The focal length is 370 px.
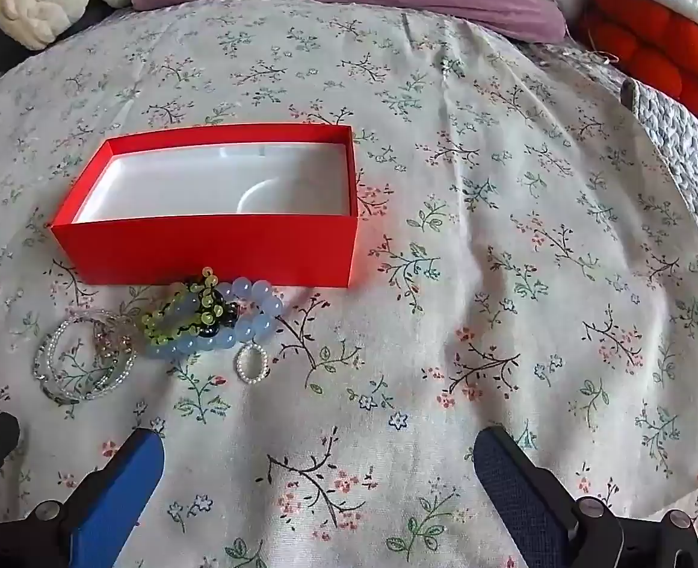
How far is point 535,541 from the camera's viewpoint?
6.3cm

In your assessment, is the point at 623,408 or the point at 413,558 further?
the point at 623,408

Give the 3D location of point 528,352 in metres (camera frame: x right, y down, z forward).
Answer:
(0.110, 0.039, 0.205)

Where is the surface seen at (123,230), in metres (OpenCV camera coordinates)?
(-0.122, -0.032, 0.174)

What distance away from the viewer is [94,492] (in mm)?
60

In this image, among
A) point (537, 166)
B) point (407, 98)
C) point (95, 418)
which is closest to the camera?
point (95, 418)

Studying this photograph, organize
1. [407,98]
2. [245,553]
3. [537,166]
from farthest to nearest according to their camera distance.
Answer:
1. [407,98]
2. [537,166]
3. [245,553]

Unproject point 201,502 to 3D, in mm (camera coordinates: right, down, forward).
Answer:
(-69, 103, 144)

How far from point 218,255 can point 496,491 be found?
0.17 meters

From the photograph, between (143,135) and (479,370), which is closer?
(479,370)

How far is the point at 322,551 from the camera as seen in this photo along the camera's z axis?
0.460 ft

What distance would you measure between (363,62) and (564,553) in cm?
44.9

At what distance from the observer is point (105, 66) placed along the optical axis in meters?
0.35

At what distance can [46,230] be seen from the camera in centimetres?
23.3

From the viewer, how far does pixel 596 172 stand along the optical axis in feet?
1.05

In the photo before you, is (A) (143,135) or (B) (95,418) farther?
(A) (143,135)

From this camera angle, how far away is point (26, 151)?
0.958 feet

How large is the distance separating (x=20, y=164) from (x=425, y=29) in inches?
20.91

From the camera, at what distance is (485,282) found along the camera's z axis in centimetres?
23.8

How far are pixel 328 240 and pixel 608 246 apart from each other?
0.25 m

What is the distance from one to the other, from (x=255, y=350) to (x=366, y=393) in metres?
0.07

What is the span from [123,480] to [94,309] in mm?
180

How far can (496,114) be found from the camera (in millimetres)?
349
